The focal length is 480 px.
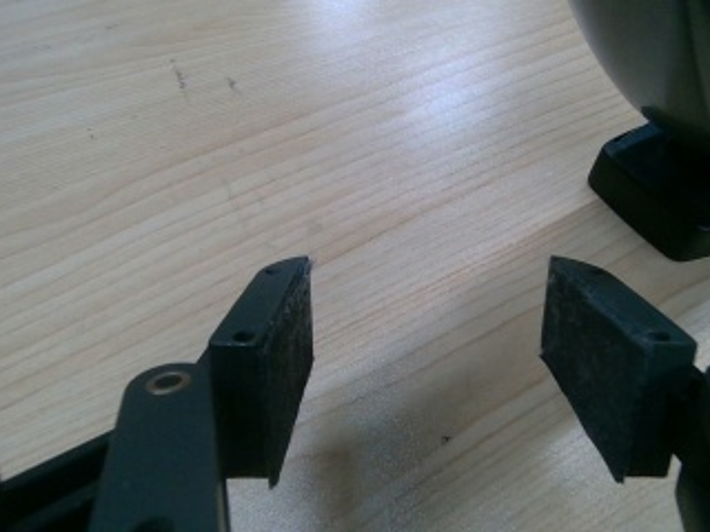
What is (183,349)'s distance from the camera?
0.466 ft

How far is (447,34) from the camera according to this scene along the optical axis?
0.237 metres

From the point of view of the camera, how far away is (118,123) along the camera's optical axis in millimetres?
214

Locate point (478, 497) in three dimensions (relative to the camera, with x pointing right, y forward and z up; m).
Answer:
(0.029, 0.110, -0.054)

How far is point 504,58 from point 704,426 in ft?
0.657

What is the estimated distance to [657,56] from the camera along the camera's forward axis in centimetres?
9.1

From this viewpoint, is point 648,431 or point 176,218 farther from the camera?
point 176,218

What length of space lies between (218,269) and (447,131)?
0.103 m

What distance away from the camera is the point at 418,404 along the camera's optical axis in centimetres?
12.5

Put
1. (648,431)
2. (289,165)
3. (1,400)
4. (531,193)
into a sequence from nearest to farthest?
(648,431)
(1,400)
(531,193)
(289,165)

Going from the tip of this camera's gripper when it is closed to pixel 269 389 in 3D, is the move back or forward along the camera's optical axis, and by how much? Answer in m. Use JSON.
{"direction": "back", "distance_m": 0.040}

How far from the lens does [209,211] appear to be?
175 millimetres

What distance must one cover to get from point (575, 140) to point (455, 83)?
0.060m

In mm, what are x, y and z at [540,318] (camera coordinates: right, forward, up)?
(53, 136, -15)

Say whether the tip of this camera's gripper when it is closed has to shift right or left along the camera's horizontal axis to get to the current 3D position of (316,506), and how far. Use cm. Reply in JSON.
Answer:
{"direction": "left", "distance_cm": 2.5}

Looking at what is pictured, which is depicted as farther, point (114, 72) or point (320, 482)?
point (114, 72)

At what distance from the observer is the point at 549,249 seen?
0.151 metres

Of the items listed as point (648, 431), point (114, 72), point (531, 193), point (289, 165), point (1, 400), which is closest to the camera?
point (648, 431)

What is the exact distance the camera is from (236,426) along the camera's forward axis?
73 millimetres

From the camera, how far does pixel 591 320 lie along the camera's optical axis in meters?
0.081

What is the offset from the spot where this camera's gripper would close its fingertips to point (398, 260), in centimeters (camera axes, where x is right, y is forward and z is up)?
(-0.2, 4.1, 0.9)

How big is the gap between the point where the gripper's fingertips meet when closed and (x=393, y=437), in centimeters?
3.7

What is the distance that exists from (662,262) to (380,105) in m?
0.125

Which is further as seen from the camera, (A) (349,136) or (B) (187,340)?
(A) (349,136)

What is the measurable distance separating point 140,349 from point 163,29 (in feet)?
0.644

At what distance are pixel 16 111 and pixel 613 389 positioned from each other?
262 millimetres

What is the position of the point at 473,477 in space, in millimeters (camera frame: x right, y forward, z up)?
(28, 113, -50)
